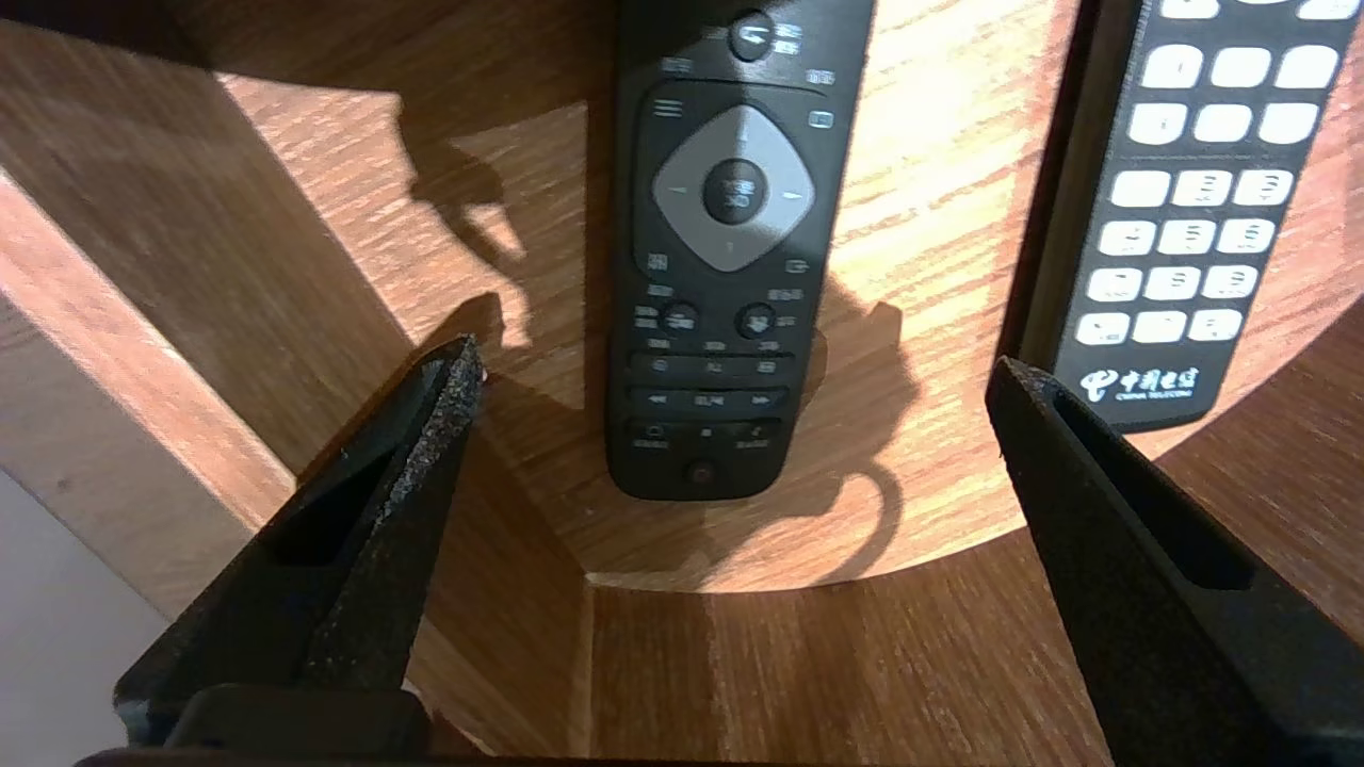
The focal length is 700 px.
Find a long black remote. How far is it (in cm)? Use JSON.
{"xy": [741, 70], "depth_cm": 13.2}
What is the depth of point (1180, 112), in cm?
14.0
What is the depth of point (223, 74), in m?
0.140
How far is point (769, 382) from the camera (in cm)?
16.3
